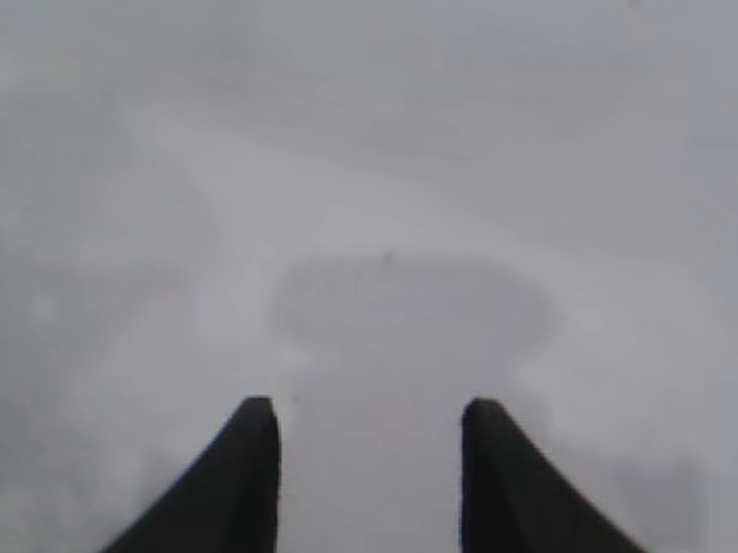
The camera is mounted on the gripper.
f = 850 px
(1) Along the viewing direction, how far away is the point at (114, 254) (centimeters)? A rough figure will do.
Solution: It's roughly 26 cm from the lens.
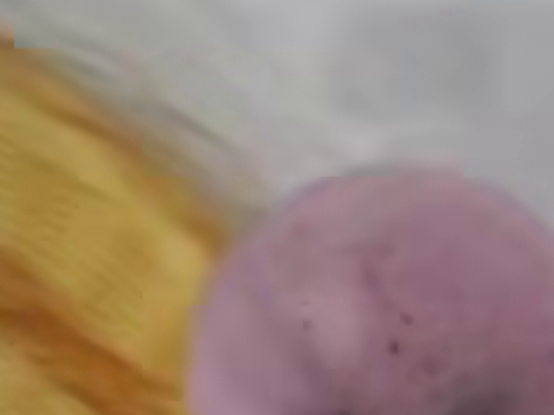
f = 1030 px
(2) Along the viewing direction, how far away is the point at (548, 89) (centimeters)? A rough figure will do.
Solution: It's roughly 20 cm from the lens.
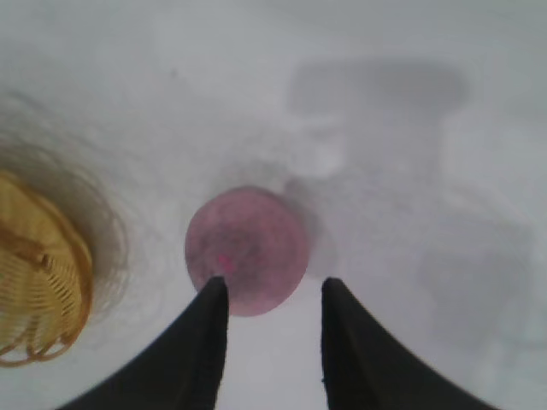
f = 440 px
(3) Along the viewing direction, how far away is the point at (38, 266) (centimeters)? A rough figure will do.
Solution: It's roughly 24 cm from the lens.
